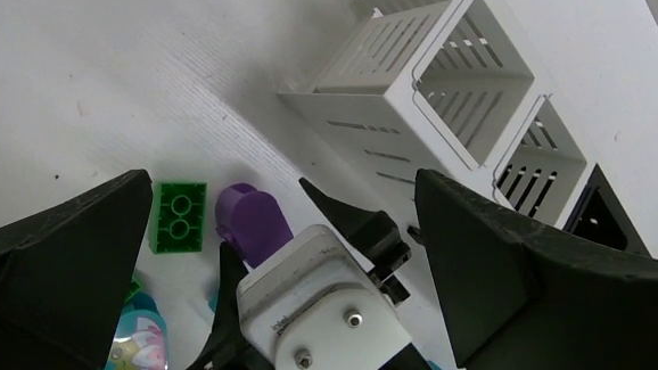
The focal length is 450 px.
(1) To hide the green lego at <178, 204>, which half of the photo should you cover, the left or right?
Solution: left
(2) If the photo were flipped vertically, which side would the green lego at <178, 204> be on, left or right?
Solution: left
